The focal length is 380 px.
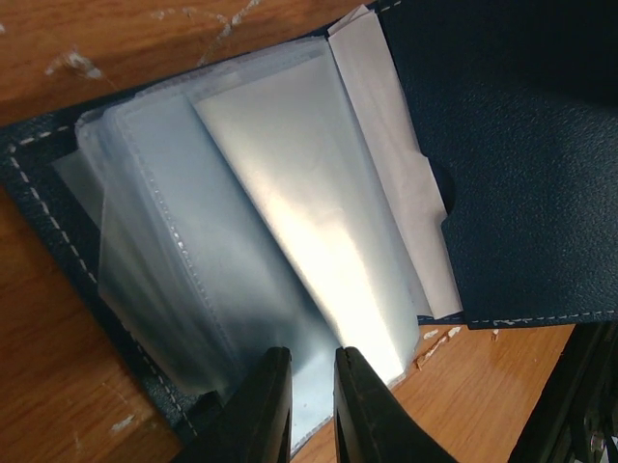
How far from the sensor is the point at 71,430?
75mm

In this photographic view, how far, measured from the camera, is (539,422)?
252 mm

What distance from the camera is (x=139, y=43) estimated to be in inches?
3.13

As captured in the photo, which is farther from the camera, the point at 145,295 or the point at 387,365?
the point at 387,365

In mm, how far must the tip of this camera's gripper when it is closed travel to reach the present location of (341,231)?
36

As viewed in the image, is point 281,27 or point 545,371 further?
point 545,371

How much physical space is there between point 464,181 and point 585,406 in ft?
0.883

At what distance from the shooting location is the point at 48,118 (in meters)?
0.069

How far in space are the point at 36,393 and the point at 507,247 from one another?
116mm

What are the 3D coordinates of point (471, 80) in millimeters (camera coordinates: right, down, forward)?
(40, -37, 91)

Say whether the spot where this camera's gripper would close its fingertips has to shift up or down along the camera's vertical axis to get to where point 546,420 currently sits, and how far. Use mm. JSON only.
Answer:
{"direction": "down", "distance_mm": 94}

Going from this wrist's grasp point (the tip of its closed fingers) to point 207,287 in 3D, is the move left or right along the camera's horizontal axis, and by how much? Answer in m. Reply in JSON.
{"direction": "left", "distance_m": 0.021}

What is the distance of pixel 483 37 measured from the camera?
3.37 inches

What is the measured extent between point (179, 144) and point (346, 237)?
0.048 metres

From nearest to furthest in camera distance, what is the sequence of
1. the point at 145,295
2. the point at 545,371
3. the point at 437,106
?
the point at 145,295 < the point at 437,106 < the point at 545,371

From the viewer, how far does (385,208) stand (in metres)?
0.113

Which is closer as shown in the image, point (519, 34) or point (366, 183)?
point (519, 34)

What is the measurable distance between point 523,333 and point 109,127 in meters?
0.234

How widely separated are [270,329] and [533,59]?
3.33 inches

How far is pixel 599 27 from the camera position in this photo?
7.5 cm

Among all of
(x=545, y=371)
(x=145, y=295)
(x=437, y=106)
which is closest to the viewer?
(x=145, y=295)

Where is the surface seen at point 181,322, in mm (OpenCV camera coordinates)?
(-26, 19, 78)

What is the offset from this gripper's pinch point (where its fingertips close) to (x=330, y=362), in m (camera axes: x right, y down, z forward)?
(0.005, 0.000, 0.007)

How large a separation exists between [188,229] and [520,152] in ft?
0.265

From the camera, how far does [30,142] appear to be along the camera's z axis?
0.221 feet

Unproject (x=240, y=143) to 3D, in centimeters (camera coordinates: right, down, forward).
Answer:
(-1.3, -1.8, 7.7)

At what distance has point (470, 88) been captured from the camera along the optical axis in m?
0.092
